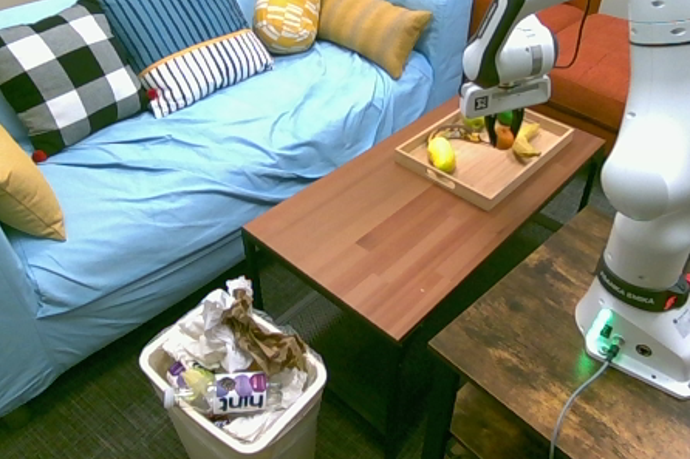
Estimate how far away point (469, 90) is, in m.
1.284
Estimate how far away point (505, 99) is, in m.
1.316
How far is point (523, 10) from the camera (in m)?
0.998
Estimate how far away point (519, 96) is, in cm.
132.0
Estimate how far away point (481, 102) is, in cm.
130.5
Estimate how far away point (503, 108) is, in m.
1.328
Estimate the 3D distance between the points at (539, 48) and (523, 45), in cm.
3.0
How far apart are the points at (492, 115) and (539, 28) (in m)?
0.248
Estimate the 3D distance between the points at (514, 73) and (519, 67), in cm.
1.4
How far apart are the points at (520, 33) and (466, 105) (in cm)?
21.2
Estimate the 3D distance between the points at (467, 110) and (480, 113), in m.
0.032
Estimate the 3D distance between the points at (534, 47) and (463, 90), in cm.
20.4
